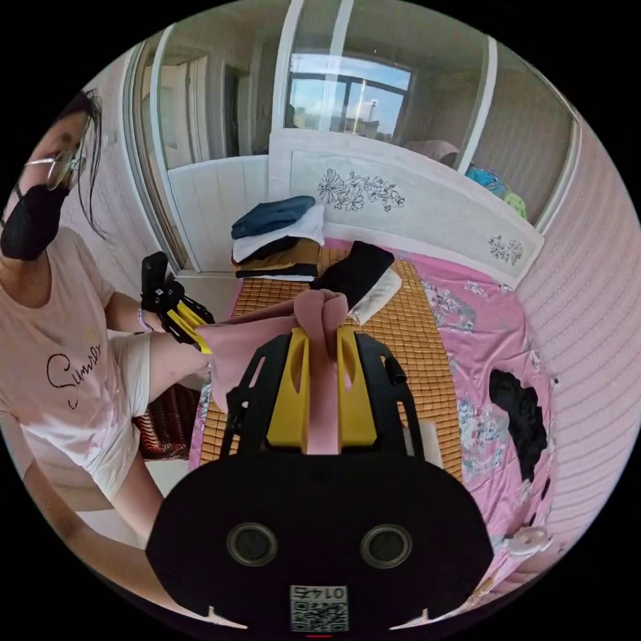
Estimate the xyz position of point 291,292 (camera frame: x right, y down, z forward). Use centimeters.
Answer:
(-12.0, -13.6, 71.2)

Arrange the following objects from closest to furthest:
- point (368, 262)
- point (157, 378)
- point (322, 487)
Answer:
point (322, 487) < point (157, 378) < point (368, 262)

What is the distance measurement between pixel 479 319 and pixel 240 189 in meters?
1.511

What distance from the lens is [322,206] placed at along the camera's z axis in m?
0.649

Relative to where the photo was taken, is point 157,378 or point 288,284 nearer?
point 157,378

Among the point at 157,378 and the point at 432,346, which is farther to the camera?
the point at 432,346

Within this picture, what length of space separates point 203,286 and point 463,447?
1.944 meters

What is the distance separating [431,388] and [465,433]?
233mm

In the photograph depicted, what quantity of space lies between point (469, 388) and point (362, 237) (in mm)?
873

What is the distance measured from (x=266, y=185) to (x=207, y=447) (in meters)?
1.183

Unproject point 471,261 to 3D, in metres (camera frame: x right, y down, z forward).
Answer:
(0.958, -0.419, 0.923)

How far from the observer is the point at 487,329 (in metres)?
0.752

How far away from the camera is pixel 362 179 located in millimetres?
671

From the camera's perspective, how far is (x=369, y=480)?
42 mm

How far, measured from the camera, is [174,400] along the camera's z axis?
56.8cm

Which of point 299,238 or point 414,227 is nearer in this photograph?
point 299,238

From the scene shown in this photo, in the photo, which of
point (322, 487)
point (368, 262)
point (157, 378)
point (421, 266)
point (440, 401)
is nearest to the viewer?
point (322, 487)

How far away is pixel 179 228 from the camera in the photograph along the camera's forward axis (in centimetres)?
103.1

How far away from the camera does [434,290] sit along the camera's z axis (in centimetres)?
84.0

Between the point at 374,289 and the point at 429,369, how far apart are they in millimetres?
368

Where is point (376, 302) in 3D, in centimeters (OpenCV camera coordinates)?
(20.4, -9.4, 68.3)

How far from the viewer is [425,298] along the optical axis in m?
0.802

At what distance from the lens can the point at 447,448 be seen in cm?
46.4
